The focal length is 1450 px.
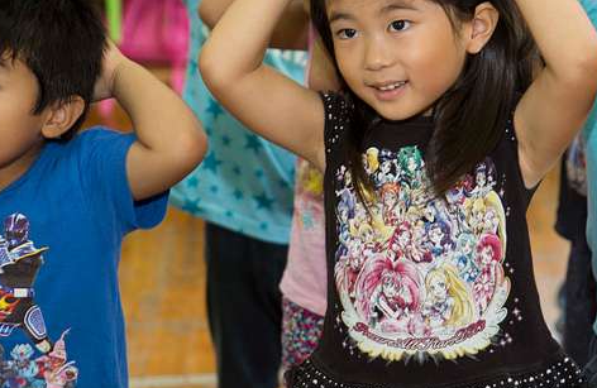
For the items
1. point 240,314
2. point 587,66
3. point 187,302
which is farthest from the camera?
point 187,302

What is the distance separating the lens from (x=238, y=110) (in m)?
1.74

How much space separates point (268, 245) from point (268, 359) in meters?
0.20

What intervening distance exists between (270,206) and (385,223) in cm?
74

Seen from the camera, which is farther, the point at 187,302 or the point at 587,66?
the point at 187,302

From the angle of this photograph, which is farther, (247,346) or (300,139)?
(247,346)

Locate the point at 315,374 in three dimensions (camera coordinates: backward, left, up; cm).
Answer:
(-168, -2, -21)

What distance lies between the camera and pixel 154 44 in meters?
5.16

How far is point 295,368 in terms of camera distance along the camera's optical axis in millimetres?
1771

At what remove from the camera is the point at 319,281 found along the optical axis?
2.05 m

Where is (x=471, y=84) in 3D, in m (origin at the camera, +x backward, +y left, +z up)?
(-1.66, -0.20, 0.13)

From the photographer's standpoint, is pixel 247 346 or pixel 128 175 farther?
pixel 247 346

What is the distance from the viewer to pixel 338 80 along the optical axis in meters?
1.78

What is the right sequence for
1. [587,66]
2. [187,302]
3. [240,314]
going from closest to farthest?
[587,66] < [240,314] < [187,302]

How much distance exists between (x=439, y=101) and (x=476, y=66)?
6cm

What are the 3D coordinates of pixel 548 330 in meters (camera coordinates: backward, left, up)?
(-1.69, -0.29, -0.16)

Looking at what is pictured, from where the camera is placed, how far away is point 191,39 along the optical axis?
102 inches

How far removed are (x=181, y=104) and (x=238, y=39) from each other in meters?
0.12

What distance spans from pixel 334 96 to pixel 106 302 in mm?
377

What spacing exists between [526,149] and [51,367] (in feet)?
2.04

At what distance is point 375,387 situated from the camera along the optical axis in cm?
162

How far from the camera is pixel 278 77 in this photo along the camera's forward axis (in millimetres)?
1764

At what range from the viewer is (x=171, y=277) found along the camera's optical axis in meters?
3.94
